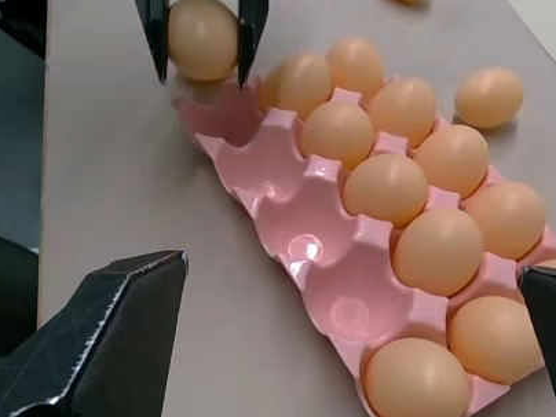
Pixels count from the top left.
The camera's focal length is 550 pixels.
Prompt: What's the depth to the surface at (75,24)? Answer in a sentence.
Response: Seen from the camera, the surface at (75,24) lies at a depth of 39.1 cm.

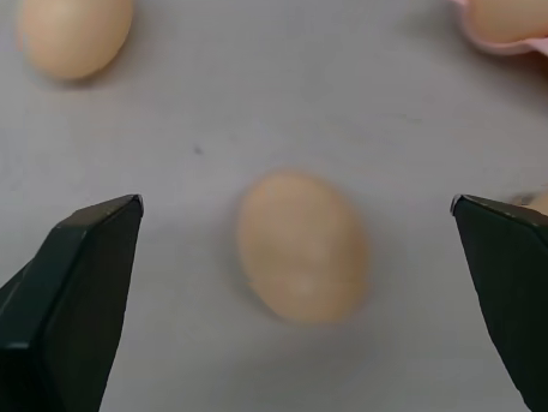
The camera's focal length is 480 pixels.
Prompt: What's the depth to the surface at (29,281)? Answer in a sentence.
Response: Seen from the camera, the surface at (29,281) lies at a depth of 6.4 cm.

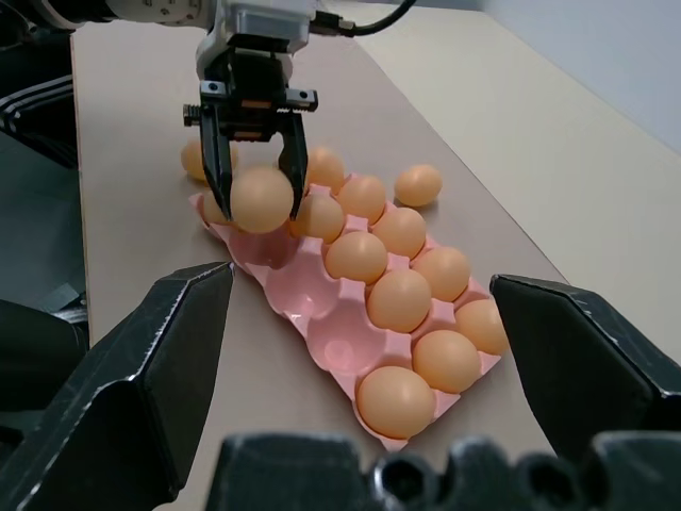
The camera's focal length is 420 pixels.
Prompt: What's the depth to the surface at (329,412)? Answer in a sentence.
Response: Seen from the camera, the surface at (329,412) lies at a depth of 25.8 cm.

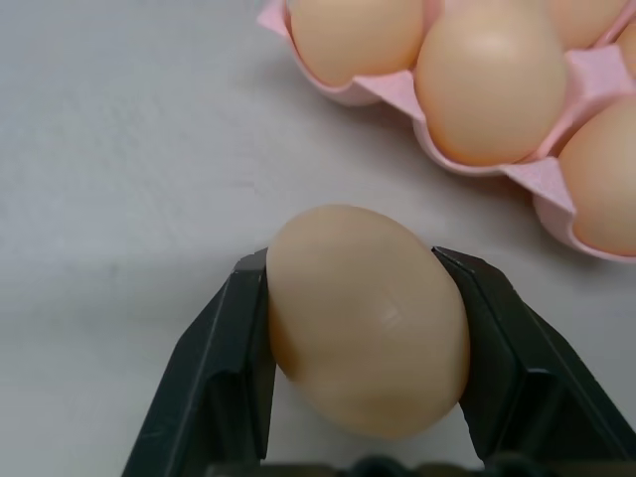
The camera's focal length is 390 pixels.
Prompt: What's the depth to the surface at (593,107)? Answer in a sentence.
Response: Seen from the camera, the surface at (593,107) lies at a depth of 11.3 cm.

